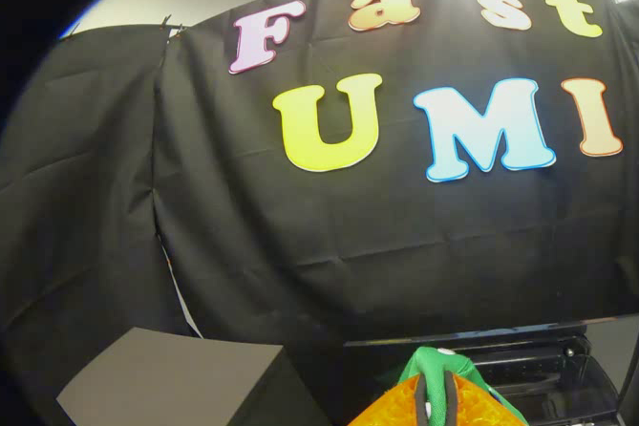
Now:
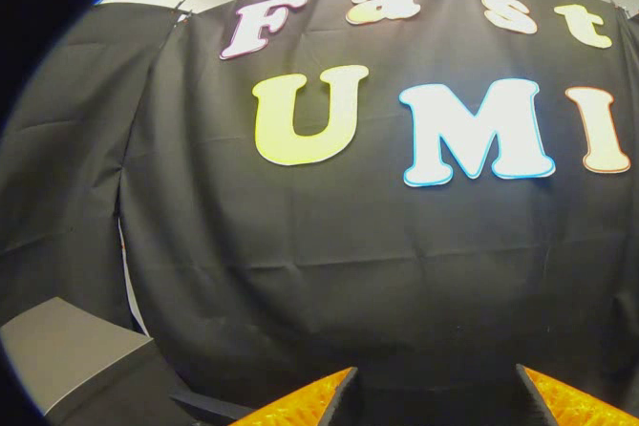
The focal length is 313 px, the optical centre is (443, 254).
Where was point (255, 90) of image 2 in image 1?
[275, 103]
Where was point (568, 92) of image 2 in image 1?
[564, 84]
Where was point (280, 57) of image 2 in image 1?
[292, 69]
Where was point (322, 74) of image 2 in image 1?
[338, 84]
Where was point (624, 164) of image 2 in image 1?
[616, 147]
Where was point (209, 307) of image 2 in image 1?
[263, 302]
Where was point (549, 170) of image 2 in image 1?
[551, 160]
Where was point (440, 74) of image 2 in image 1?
[447, 77]
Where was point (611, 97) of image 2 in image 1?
[603, 86]
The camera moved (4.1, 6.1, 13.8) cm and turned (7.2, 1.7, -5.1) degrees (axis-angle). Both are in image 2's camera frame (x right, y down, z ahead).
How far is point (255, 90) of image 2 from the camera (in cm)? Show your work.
Match in image 1: (275, 103)
Lens distortion: too large to triangulate
Estimated depth: about 65.1 cm
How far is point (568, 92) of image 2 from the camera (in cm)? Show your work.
Match in image 1: (564, 84)
Lens distortion: too large to triangulate
Estimated depth: about 70.3 cm
